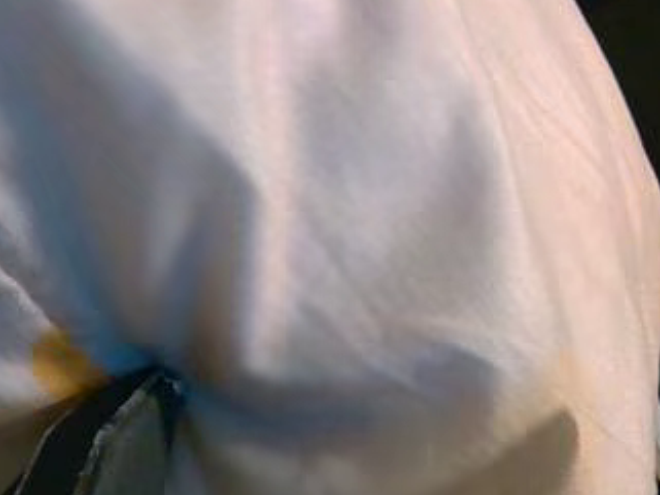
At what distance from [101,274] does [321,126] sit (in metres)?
0.03

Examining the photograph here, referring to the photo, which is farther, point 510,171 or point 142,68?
point 510,171

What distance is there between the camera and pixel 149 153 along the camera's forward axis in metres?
0.09

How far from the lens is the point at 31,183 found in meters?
0.09

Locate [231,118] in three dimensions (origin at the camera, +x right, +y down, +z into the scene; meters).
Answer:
(-0.011, -0.014, 0.095)

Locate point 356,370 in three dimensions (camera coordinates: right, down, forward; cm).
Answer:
(0.3, 1.5, 10.3)

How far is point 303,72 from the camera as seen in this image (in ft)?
0.34

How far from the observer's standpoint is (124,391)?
0.10m

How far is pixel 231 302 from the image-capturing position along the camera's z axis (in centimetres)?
9.9

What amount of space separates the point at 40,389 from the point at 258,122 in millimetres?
40

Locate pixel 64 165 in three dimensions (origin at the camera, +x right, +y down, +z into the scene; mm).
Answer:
(-28, -9, 92)

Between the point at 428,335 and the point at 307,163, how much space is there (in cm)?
2.6

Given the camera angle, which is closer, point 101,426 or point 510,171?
point 101,426

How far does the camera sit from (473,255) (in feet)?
0.35

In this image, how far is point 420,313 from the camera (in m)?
0.10

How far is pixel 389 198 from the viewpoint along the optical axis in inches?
4.15

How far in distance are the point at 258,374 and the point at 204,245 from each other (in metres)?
0.02

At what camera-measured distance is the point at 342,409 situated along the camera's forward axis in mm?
104

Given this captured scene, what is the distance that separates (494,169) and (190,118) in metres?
0.04
